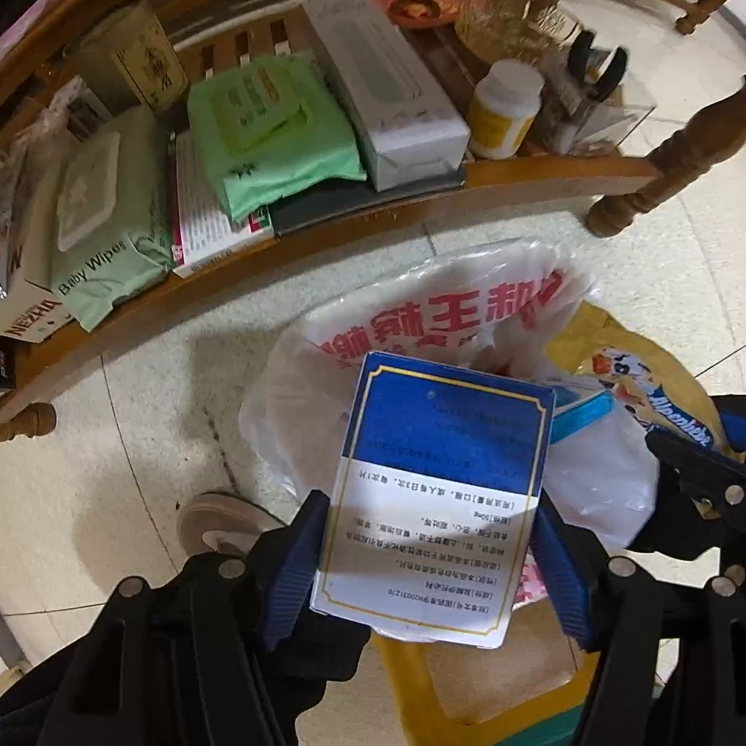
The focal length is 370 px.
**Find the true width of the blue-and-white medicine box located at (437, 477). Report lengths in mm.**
59 millimeters

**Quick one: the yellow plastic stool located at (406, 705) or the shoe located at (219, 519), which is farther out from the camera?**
the shoe

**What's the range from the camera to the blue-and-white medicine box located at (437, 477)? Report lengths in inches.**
4.1 inches

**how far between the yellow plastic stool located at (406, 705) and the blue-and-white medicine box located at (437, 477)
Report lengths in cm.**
34.7 centimeters

